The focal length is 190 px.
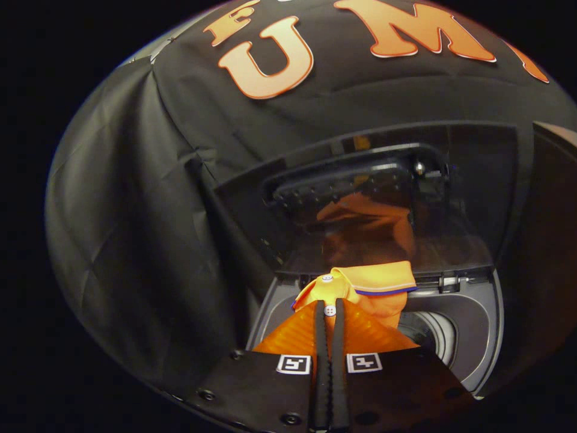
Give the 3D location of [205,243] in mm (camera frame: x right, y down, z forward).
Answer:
(-338, 118, 722)

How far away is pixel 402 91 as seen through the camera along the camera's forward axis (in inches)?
12.77

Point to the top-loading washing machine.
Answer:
(475, 337)

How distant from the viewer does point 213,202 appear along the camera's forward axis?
2.525ft

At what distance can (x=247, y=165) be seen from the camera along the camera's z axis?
73.4 centimetres

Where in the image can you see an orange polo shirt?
(373,288)

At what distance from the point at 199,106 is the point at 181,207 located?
1.558 ft

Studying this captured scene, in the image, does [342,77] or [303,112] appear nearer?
[342,77]

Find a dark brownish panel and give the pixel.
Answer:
(565, 252)

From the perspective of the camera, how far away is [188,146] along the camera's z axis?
2.243 ft

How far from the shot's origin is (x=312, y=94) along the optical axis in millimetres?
443

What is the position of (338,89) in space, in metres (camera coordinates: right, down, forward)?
(0.109, -0.396, 0.403)

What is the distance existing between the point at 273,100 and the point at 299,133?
0.158 metres

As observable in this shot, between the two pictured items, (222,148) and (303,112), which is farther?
(222,148)

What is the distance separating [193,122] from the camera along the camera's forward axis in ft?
2.168

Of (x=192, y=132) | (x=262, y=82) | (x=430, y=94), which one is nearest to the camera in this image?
(x=430, y=94)

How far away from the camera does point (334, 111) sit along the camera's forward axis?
45.8cm

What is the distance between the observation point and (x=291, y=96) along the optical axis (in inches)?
18.54

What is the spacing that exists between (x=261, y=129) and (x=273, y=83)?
0.193m

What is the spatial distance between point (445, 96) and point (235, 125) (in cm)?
68.5
